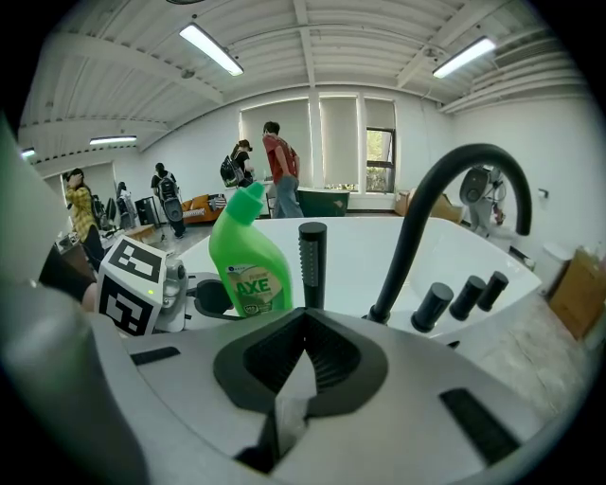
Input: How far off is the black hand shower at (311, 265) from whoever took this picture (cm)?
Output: Approx. 14.0 cm
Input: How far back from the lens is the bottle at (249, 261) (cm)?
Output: Approx. 13.7 cm
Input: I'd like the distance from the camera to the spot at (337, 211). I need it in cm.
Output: Approx. 255.4 cm
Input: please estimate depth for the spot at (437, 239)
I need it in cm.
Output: Approx. 65.0 cm
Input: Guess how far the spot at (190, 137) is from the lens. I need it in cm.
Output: Approx. 258.7 cm
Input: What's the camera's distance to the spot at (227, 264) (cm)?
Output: Approx. 13.4 cm
